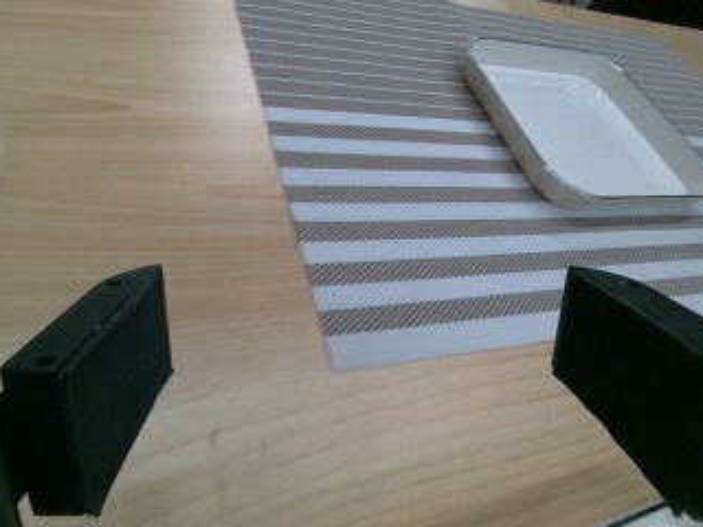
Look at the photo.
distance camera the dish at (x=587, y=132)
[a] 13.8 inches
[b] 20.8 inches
[a]
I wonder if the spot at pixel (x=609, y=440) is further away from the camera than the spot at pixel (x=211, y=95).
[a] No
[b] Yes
[a]
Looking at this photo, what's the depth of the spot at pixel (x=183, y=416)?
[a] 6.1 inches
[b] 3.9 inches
[a]
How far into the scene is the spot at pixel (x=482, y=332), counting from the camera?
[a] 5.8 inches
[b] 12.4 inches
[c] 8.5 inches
[c]
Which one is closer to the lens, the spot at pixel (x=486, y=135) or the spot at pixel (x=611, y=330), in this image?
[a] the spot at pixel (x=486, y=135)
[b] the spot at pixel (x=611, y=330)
[b]
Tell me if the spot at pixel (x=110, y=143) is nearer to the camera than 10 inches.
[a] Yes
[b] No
[a]
